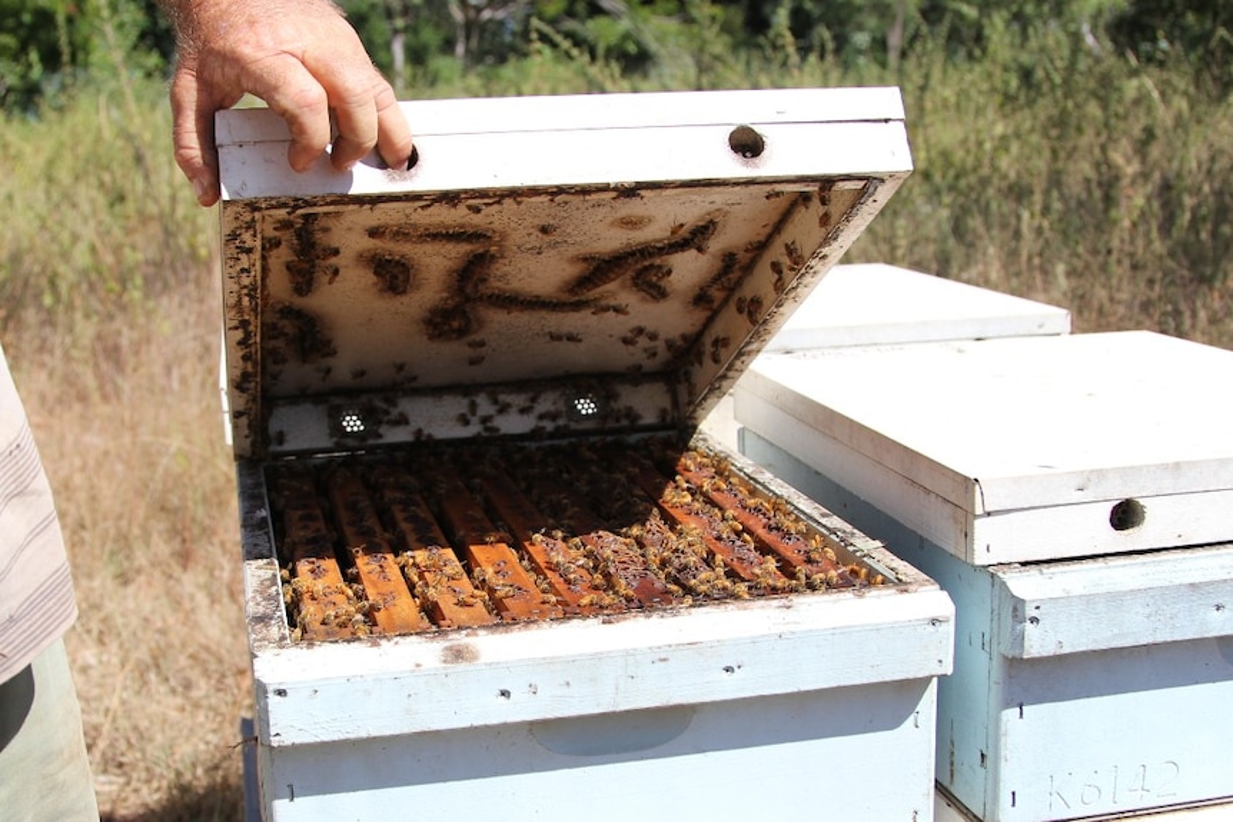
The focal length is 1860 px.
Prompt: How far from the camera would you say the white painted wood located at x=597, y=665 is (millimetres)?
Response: 1092

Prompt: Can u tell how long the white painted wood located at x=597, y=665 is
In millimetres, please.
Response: 405

